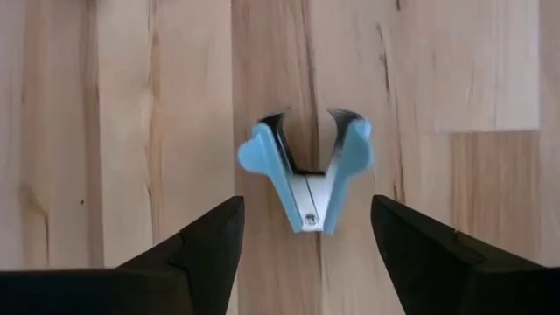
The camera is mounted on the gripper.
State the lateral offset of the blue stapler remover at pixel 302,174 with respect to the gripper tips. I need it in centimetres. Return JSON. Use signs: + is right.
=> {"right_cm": -0.3}
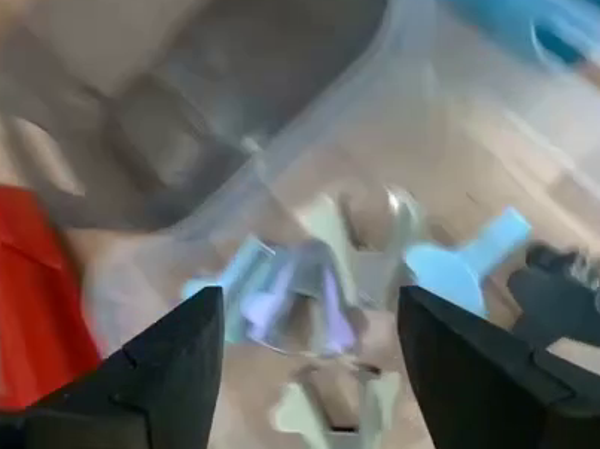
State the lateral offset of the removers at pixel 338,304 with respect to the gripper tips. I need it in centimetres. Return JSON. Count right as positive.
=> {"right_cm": 1.9}
